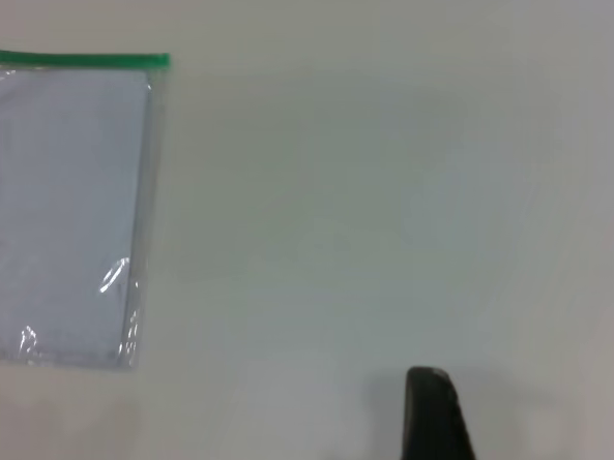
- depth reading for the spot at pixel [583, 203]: 45.8 centimeters
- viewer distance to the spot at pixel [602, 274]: 44.5 centimeters
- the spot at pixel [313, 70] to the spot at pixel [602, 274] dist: 26.0 centimeters
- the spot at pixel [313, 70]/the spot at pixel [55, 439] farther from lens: The spot at pixel [313, 70]
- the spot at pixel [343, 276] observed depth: 45.2 centimeters
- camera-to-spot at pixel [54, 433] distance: 42.9 centimeters
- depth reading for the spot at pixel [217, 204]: 46.8 centimeters
